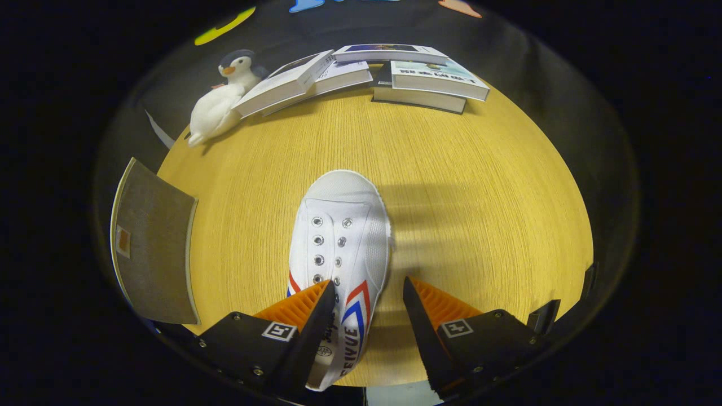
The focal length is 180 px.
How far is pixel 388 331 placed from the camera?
0.149 meters

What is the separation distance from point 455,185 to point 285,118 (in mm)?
310

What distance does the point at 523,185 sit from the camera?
18.1 centimetres

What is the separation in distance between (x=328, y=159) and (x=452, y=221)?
175mm

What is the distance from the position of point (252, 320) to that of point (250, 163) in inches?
10.77

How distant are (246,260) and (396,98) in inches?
14.14

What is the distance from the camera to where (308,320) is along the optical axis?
3.36 inches

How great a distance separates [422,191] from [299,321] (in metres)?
0.180

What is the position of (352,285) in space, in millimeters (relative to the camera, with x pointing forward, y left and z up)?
(132, 10, -67)

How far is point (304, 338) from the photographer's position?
0.224ft

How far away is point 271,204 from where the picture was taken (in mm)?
219

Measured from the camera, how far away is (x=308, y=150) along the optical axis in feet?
0.789

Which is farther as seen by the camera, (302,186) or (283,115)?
(283,115)

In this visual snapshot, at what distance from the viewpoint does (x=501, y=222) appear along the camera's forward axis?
0.172 m

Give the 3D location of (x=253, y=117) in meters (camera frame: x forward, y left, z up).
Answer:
(0.303, 0.248, 0.237)

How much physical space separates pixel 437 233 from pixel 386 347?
15.3 centimetres

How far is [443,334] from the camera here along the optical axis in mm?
63

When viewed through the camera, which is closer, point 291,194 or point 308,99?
point 291,194

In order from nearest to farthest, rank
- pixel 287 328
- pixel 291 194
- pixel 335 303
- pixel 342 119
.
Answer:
1. pixel 287 328
2. pixel 335 303
3. pixel 291 194
4. pixel 342 119

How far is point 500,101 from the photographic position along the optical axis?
0.246 metres

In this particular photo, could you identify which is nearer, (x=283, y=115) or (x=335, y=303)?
(x=335, y=303)

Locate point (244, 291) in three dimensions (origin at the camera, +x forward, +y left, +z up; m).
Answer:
(0.181, 0.158, -0.122)

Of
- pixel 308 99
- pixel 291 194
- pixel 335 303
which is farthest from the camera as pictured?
pixel 308 99
